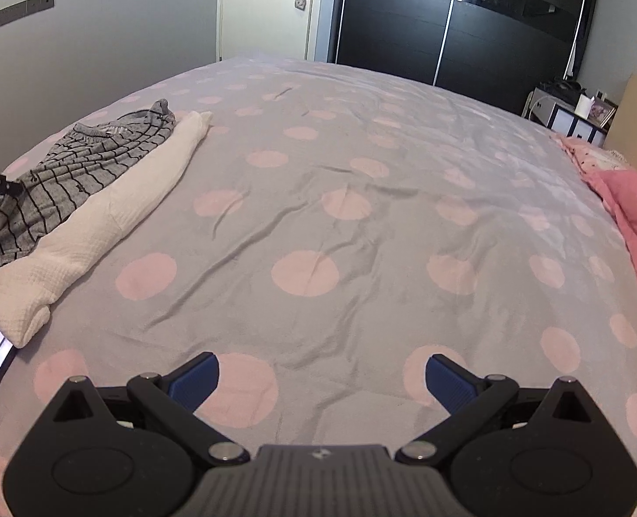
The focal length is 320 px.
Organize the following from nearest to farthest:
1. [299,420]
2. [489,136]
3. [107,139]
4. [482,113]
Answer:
[299,420], [107,139], [489,136], [482,113]

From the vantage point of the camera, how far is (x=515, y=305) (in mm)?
355

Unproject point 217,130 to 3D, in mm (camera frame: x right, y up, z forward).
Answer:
(-210, 269, 631)

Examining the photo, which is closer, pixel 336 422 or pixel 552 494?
pixel 552 494

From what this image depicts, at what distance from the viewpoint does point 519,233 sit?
472 millimetres

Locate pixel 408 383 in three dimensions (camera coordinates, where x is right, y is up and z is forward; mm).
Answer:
(80, -111, 272)

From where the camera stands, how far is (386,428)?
24.1 cm

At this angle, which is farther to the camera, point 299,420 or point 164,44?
point 164,44

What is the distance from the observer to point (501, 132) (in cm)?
89.9

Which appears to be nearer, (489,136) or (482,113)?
(489,136)

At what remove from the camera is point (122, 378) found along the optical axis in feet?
0.798

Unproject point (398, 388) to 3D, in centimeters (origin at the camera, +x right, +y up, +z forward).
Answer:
(7.0, -11.4, 26.9)

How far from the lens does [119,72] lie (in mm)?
1482

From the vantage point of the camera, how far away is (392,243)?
0.411m

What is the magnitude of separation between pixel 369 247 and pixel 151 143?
1.342 feet

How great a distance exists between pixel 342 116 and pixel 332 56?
177.9 centimetres

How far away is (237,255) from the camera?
364 mm

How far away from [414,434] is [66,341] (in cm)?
34.6

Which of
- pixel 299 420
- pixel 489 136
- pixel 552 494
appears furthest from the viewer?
pixel 489 136

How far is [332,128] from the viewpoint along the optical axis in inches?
26.89

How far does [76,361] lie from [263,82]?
0.989 meters

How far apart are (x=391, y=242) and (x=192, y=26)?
2.451 meters

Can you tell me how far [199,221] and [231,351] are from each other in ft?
0.637
